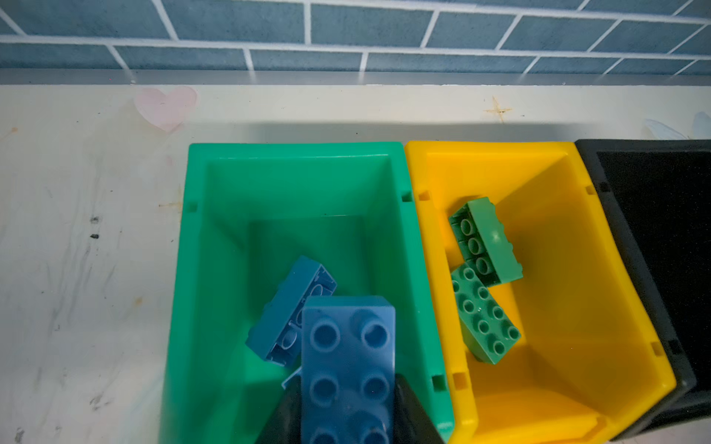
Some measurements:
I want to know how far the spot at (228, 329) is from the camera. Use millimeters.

147 mm from the camera.

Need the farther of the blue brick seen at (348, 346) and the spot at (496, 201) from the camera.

That would be the spot at (496, 201).

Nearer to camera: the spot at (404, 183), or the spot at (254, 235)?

That would be the spot at (404, 183).

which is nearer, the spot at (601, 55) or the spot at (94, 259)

The spot at (94, 259) is closer.

